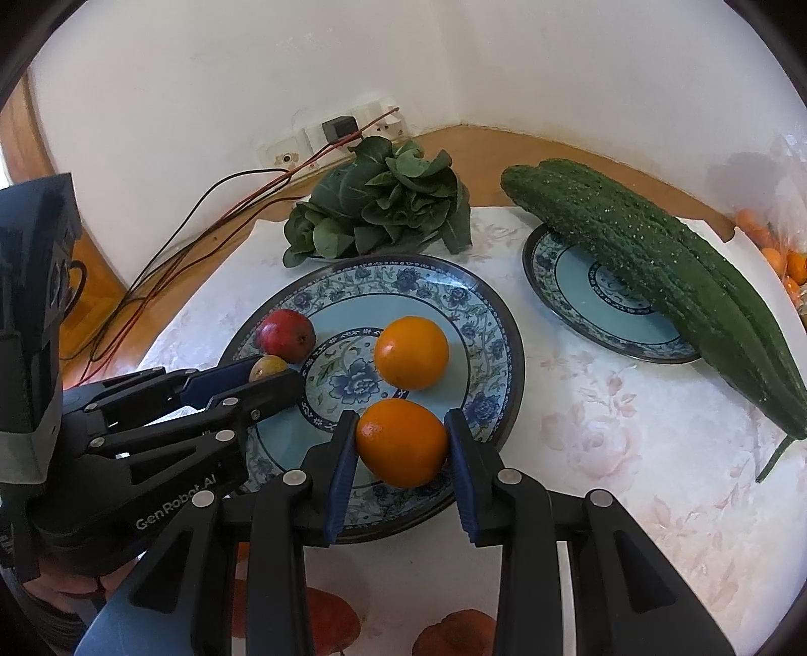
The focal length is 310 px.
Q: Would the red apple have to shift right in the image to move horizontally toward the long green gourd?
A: yes
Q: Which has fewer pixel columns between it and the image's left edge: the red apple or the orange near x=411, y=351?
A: the red apple
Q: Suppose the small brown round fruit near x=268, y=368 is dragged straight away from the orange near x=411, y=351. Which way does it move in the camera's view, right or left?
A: left
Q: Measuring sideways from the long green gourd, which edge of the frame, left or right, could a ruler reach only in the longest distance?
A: left
